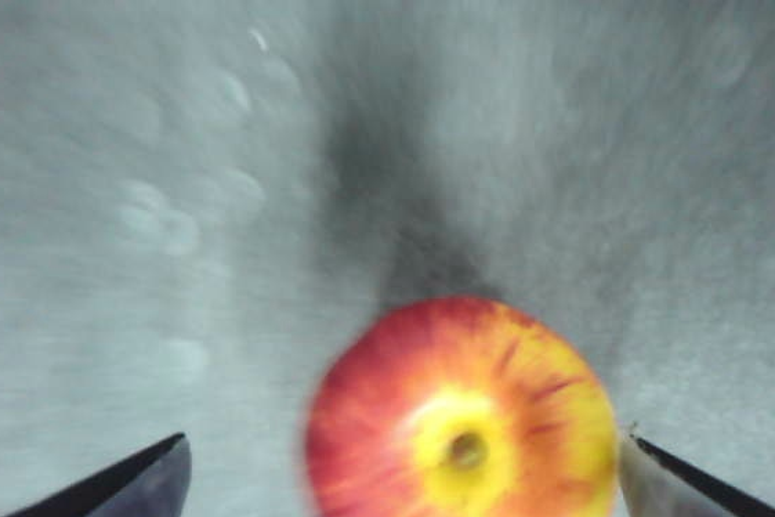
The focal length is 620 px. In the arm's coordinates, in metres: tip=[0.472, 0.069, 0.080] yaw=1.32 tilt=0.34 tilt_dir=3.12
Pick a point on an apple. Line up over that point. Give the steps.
Apple: at (463, 454)
Where the gripper would land: (412, 450)
Error right in the picture ≈ 0.010 m
Error up in the picture ≈ 0.000 m
Picture right, in the arm's axes = (cos(yaw), sin(yaw)) = (cos(1.32), sin(1.32)) = (0.248, 0.969)
Picture up, in the arm's axes = (-sin(yaw), cos(yaw)) = (-0.969, 0.248)
Move = error right * picture right + error up * picture up = 0.010 * (0.248, 0.969) + 0.000 * (-0.969, 0.248) = (0.002, 0.010) m
Goal = tip + move = (0.472, 0.069) + (0.002, 0.010) = (0.474, 0.079) m
Length of the move = sqrt(0.002^2 + 0.010^2) = 0.010 m
Lined up before the move (within 0.02 m)? 0.010 < 0.02, so yes
